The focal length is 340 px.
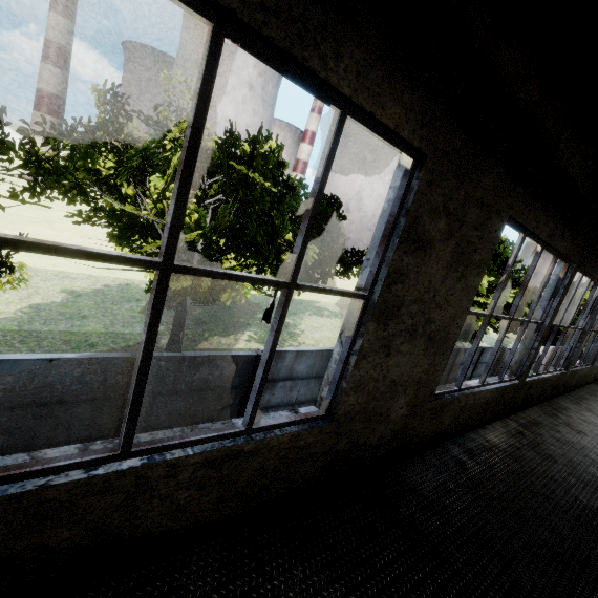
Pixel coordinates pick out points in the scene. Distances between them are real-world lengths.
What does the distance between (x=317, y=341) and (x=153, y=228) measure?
13784 mm

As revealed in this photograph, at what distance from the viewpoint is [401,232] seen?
2956mm

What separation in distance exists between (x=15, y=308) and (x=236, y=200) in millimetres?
10929

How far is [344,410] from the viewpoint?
3.42 metres

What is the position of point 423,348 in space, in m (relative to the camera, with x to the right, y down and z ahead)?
(1.49, 0.60, 3.95)

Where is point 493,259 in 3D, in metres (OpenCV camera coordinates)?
(10.66, -2.14, 17.95)

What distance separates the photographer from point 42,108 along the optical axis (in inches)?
2228

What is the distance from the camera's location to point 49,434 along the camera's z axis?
642 cm

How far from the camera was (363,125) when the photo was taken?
94.8 inches

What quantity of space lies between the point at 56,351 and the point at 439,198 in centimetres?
1446

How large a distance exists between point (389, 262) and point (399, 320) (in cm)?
72

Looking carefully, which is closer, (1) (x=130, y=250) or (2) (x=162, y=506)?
(2) (x=162, y=506)

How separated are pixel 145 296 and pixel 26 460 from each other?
20.9 metres

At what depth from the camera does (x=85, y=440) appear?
6.87 metres

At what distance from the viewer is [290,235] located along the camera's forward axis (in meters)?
12.5

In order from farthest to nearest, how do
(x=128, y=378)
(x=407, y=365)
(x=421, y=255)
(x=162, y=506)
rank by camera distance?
(x=128, y=378), (x=407, y=365), (x=421, y=255), (x=162, y=506)

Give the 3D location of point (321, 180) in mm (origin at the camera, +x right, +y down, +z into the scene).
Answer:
(163, -831, 2356)

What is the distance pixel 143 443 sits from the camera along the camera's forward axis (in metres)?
2.33

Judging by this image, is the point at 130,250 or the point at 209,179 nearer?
the point at 130,250

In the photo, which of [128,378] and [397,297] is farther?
[128,378]

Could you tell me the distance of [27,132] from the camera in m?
8.48

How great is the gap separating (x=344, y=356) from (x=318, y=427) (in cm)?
74

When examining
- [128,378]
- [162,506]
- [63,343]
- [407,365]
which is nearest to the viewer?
[162,506]
